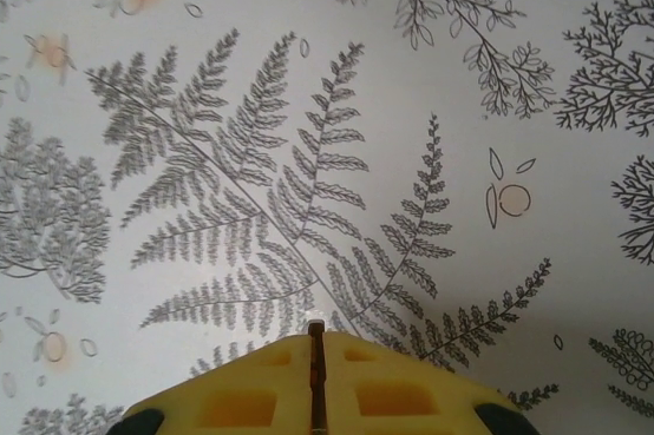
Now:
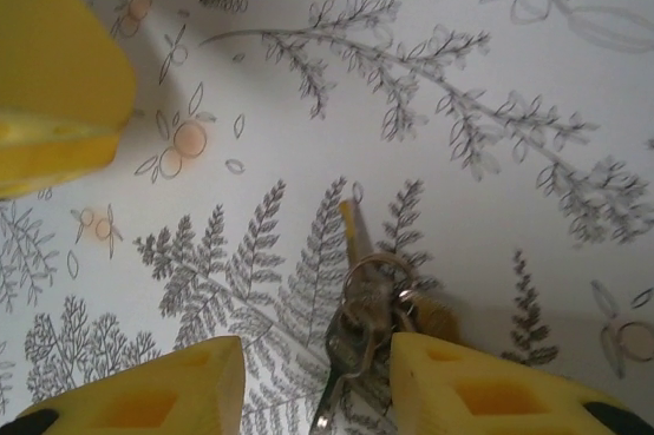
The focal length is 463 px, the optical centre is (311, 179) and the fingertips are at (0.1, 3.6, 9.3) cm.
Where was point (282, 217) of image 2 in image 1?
[231, 64]
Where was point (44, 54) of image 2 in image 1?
out of view
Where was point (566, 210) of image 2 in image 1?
[482, 84]
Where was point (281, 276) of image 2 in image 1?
[222, 117]
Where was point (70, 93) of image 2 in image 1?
out of view
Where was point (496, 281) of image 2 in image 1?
[411, 140]
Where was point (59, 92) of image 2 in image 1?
out of view
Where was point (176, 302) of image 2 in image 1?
[120, 132]
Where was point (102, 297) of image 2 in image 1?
[48, 121]
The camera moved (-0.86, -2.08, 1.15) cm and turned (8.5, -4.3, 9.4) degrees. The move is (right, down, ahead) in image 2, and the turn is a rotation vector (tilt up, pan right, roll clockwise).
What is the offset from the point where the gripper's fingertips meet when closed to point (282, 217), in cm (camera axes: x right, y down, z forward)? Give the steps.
Same point in image 1: (231, 64)
Lens distortion: small
With the camera's turn undone = (231, 64) rotated by (-8.5, 4.3, -9.4) degrees = (256, 147)
Disparity in y = 147 - 217 = -70 px
Pixels from centre = 147 - 179 = -32 px
Depth = (focal length * move down - pixels from centre * move ahead) / disparity = (463 * (-2.08) - (-32) * 1.15) / (-70) = (-963.04 - (-36.8)) / (-70) = -926.24 / (-70) = 13.2 cm
Right of the camera = (x - centre x) * depth / focal length = (282 - 311) * 13.2 / 463 = -0.8 cm
Down from the camera = (y - centre y) * depth / focal length = (217 - 179) * 13.2 / 463 = 1.1 cm
From the fingertips = (right, down, depth) - fingertips = (-0.8, 1.1, 13.2) - (0.1, 3.6, 9.3) = (-0.9, -2.5, 3.9) cm
Between the fingers? no
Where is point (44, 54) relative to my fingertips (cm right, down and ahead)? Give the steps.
Same point in image 1: out of view, so can't triangulate
Estimated depth: about 7.7 cm
Right of the camera = (x - centre x) * depth / focal length = (44 - 311) * 7.7 / 463 = -4.4 cm
Down from the camera = (y - centre y) * depth / focal length = (54 - 179) * 7.7 / 463 = -2.1 cm
From the fingertips = (right, down, depth) - fingertips = (-4.4, -2.1, 7.7) - (0.1, 3.6, 9.3) = (-4.5, -5.7, -1.6) cm
Between the fingers? no
